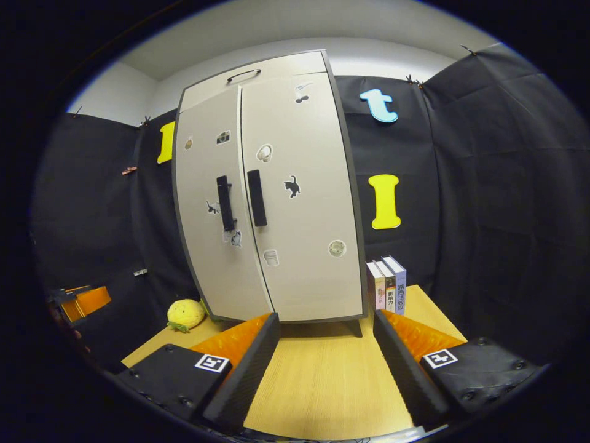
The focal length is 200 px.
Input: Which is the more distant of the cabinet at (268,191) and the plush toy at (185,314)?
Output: plush toy
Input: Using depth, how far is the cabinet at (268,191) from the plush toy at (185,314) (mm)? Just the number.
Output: 656
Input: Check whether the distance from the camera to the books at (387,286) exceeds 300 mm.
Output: Yep
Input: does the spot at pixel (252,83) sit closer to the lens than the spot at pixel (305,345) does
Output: Yep
